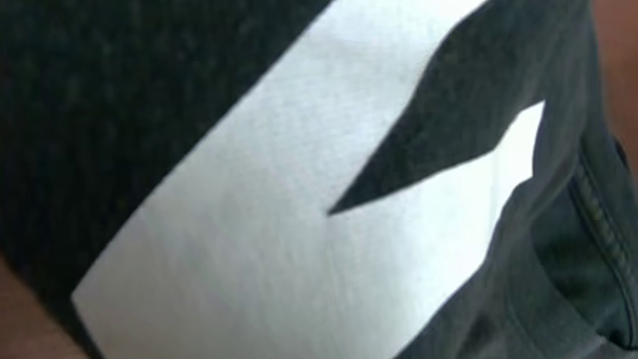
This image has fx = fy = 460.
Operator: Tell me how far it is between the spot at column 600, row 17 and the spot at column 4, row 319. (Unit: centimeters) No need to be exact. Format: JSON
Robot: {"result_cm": 30}
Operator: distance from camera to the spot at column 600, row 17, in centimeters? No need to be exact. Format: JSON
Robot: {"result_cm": 22}
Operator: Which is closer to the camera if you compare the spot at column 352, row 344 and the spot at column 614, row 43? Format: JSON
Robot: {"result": "spot at column 352, row 344"}
